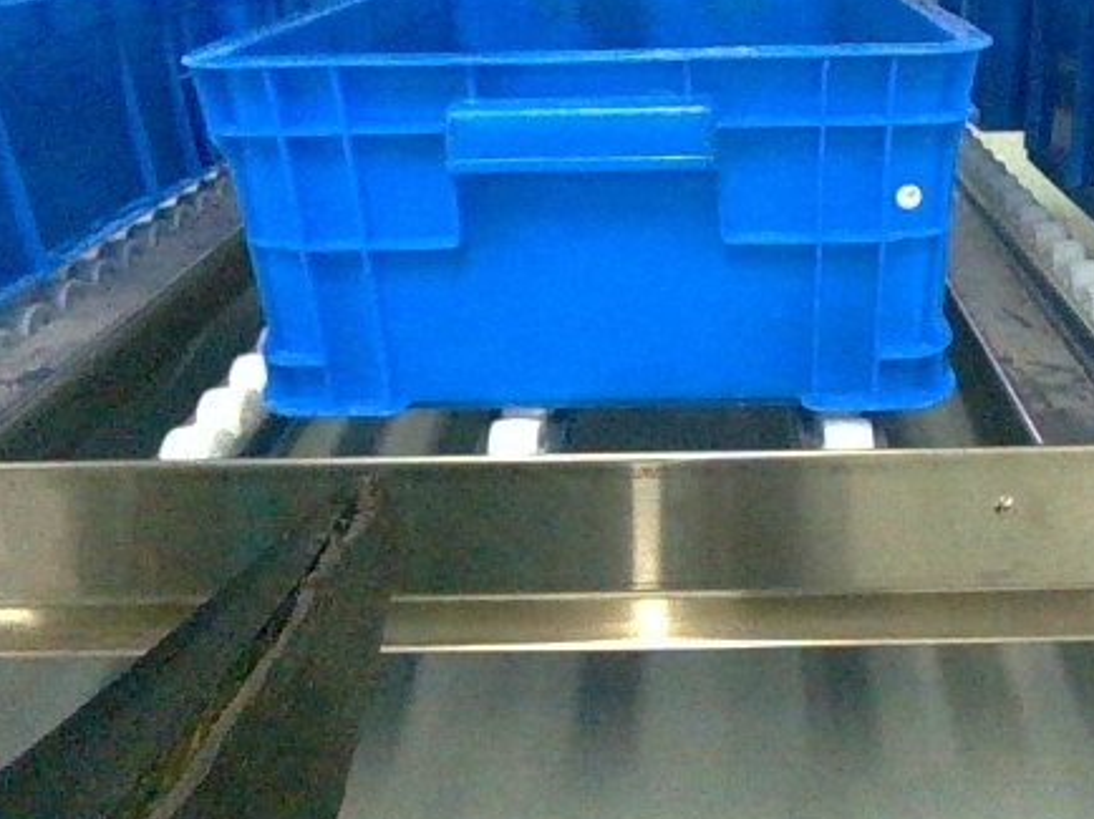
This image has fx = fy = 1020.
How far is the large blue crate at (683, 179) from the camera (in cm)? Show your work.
Real span ≈ 29.1 cm
Edges: (236, 181), (952, 178)
Span in the image = √((952 − 236)² + (181 − 178)²) = 716 px
Distance = focal length × real span / span in the image = 1020 × 29.1 / 716 = 41.5 cm
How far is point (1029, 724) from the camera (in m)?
0.701
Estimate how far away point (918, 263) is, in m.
0.423
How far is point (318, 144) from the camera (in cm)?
40.1
